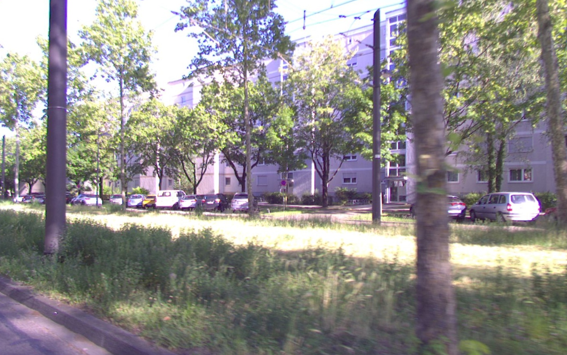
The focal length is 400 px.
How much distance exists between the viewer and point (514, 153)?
37.6 m

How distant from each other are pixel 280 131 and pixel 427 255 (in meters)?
24.2

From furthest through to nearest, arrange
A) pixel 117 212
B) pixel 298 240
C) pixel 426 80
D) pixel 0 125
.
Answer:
pixel 0 125 > pixel 117 212 > pixel 298 240 > pixel 426 80

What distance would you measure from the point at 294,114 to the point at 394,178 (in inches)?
536

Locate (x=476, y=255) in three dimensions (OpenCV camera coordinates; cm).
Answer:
(394, 156, 825)

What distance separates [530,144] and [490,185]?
25.5 ft

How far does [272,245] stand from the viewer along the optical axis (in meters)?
10.1

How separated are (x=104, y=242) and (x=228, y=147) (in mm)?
32276

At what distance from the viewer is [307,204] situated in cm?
4303

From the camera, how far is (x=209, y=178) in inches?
2428

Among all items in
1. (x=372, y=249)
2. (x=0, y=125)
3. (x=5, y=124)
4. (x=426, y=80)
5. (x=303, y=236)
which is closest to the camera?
(x=426, y=80)

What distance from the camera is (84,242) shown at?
730cm

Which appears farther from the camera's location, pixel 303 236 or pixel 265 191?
pixel 265 191

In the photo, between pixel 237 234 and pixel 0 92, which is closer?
pixel 237 234

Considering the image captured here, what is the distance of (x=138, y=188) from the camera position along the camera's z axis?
3044 inches

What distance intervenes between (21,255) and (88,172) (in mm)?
52167

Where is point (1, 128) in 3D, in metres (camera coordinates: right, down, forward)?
(-38.14, -6.47, 54.51)

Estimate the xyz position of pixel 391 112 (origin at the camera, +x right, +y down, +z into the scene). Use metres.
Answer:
(7.80, -4.54, 29.38)

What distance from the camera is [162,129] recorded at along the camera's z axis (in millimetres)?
44677

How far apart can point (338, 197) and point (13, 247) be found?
33.8 m

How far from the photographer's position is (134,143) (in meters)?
50.9

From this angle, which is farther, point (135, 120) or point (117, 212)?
point (135, 120)

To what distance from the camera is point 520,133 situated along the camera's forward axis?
123ft
